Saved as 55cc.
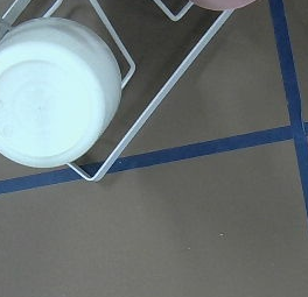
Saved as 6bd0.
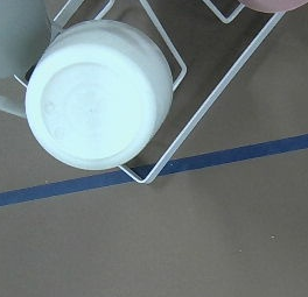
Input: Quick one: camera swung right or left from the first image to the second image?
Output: left
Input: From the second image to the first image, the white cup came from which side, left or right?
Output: right
